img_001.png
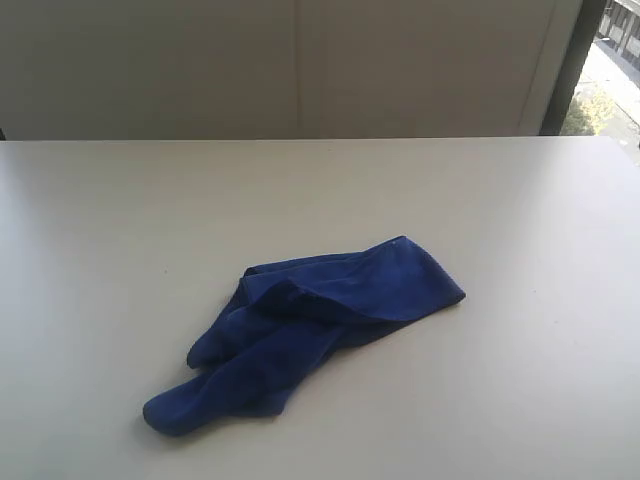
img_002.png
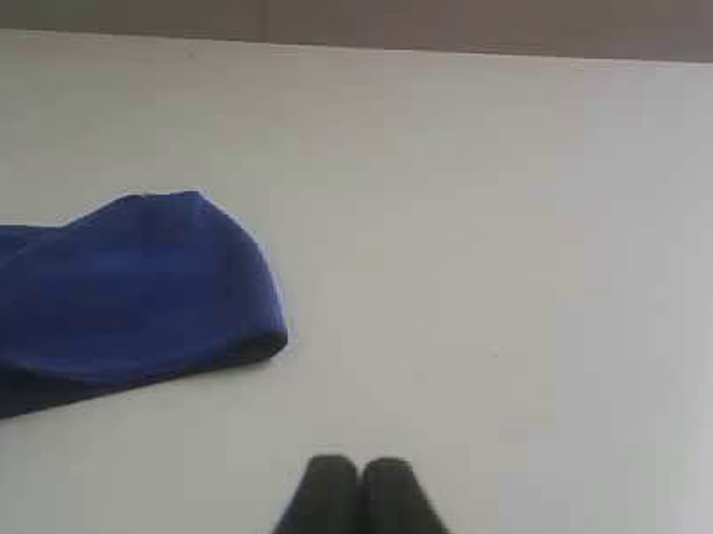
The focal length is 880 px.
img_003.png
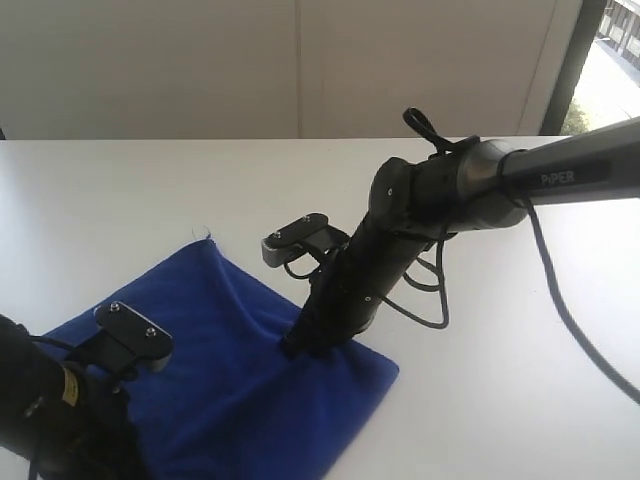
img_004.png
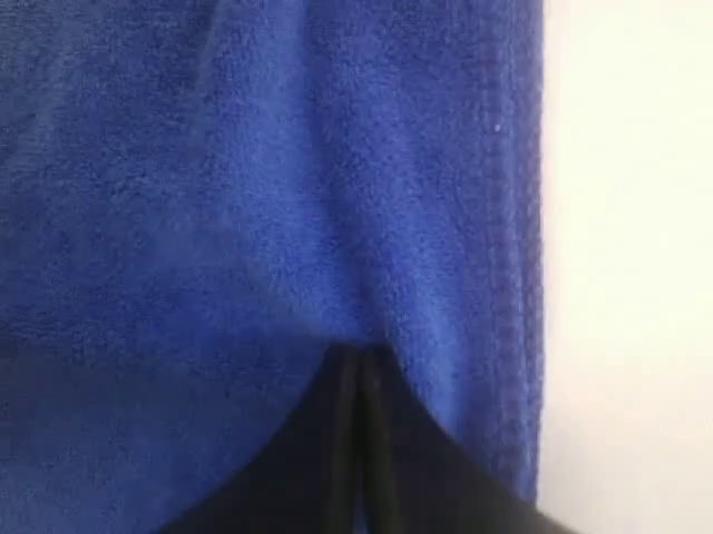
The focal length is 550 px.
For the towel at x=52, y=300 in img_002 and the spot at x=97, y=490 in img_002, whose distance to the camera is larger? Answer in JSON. {"answer": "towel at x=52, y=300 in img_002"}
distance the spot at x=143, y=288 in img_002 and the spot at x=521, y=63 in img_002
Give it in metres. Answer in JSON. {"answer_m": 0.420}
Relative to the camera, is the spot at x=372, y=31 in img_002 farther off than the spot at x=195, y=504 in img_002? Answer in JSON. {"answer": true}
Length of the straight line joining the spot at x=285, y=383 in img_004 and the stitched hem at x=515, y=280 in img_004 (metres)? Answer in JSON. {"answer_m": 0.052}
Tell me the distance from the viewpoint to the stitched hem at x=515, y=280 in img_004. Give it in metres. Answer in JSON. {"answer_m": 0.110}
